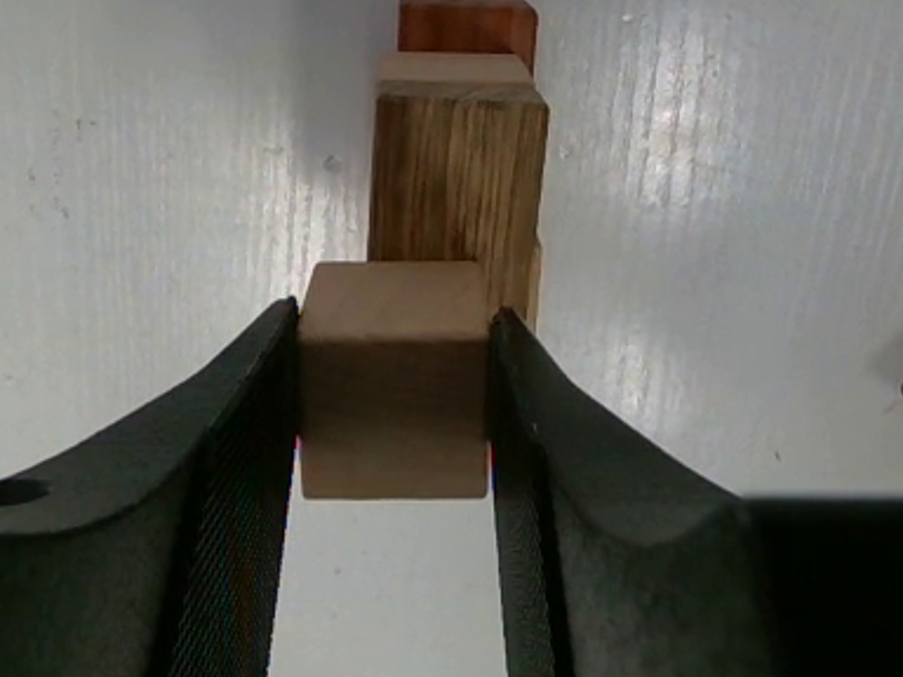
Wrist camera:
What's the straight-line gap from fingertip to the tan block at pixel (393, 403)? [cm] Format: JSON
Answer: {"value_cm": 1.5}
